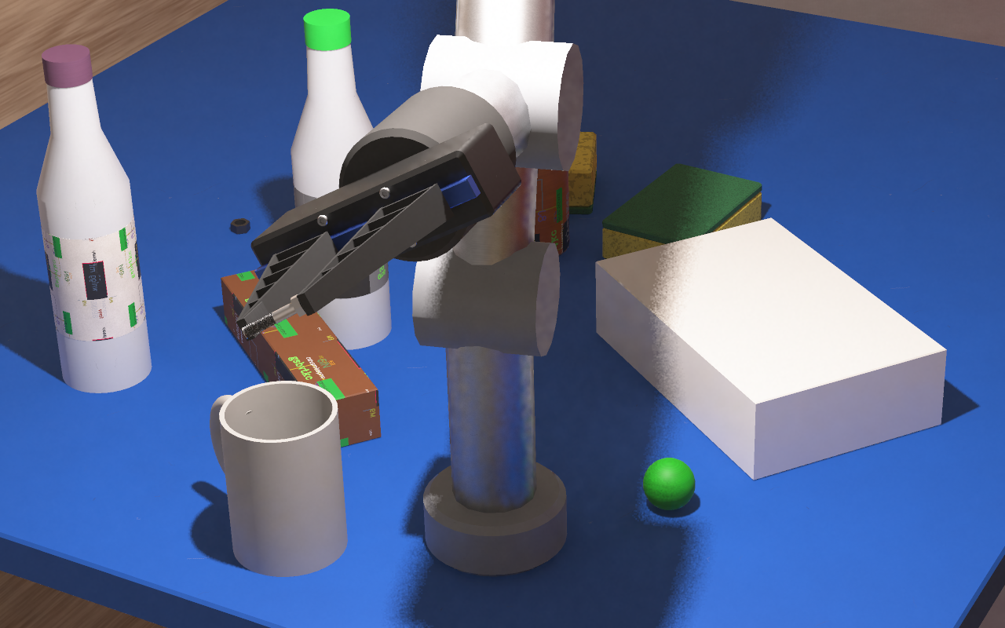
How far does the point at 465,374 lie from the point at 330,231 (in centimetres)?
29.4

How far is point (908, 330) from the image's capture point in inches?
56.66

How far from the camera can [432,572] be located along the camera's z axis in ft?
4.33

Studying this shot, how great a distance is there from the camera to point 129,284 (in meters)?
1.49

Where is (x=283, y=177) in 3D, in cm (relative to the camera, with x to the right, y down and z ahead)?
(-17.3, -10.8, 179.5)

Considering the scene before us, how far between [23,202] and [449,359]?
0.61 m

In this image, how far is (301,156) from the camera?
4.896 ft

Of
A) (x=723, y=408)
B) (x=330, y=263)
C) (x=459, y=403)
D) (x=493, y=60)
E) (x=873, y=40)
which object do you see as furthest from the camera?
(x=873, y=40)

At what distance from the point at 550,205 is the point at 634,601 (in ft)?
1.38

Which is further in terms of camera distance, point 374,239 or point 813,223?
point 813,223

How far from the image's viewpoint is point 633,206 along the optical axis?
5.451ft

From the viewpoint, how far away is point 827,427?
140.2cm

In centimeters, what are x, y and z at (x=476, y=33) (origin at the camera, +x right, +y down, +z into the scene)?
(-1.3, -14.0, 112.7)

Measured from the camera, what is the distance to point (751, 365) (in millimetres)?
1407

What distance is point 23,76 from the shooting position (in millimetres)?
1904

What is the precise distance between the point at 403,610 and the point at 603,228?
445 mm

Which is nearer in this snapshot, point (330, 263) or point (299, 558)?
point (330, 263)
